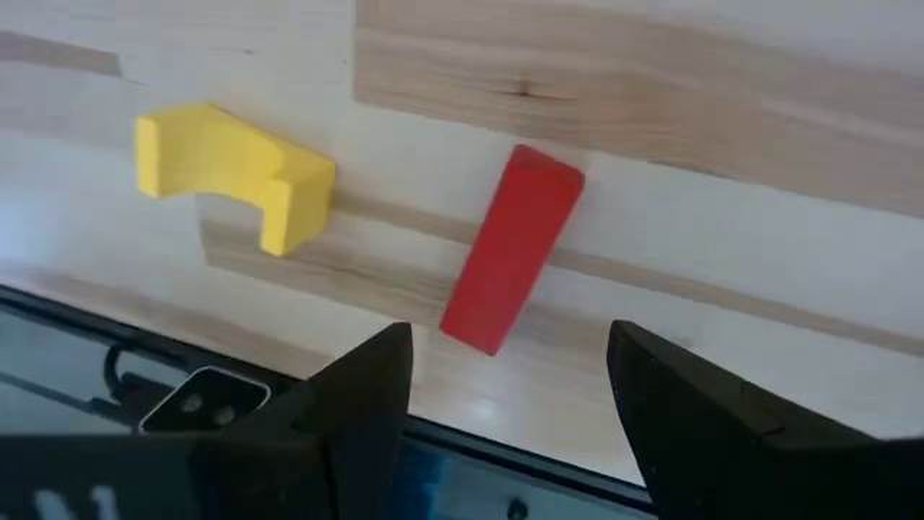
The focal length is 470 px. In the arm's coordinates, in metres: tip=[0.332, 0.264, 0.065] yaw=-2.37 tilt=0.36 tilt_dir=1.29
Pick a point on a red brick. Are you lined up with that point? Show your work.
Red brick: at (513, 246)
Going straight down, the gripper lands at: (552, 239)
Offset right in the picture ≈ -0.013 m
Offset up in the picture ≈ -0.004 m
Picture right, in the arm's axes = (cos(yaw), sin(yaw)) = (cos(-2.37), sin(-2.37)) = (-0.717, -0.697)
Picture up, in the arm's axes = (-sin(yaw), cos(yaw)) = (0.697, -0.717)
Move = offset right × picture right + offset up × picture up = -0.013 × (-0.717, -0.697) + (-0.004) × (0.697, -0.717) = (0.007, 0.012) m
Target = tip + move = (0.332, 0.264) + (0.007, 0.012) = (0.339, 0.276) m
Distance to move = √(0.007² + 0.012²) = 0.014 m
Lined up (within 0.02 m)? 0.014 < 0.02, so yes
